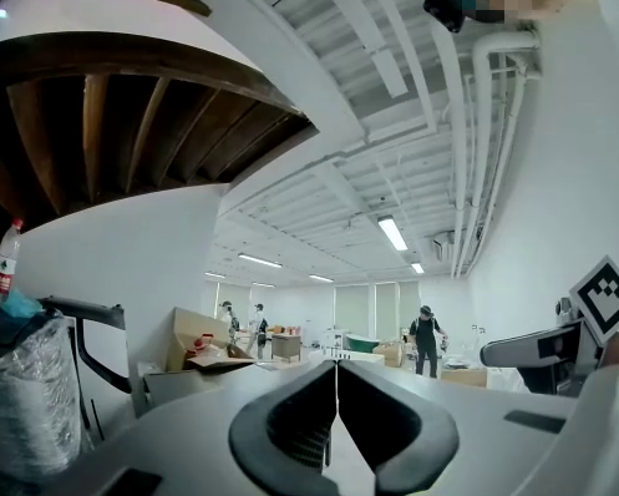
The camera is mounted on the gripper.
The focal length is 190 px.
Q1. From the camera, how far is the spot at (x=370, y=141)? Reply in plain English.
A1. Around 4.0 feet.

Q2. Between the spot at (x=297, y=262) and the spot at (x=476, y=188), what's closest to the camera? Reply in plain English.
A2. The spot at (x=476, y=188) is nearer.

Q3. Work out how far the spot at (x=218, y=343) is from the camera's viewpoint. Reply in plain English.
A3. Close to 5.0 feet.

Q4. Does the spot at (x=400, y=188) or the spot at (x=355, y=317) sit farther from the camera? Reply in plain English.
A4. It's the spot at (x=355, y=317).

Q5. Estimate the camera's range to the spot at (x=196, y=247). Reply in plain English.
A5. Roughly 5.7 feet.

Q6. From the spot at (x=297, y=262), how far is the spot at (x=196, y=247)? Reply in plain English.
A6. Looks like 11.0 feet.

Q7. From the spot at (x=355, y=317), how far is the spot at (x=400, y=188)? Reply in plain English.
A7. Best guess: 14.5 feet.

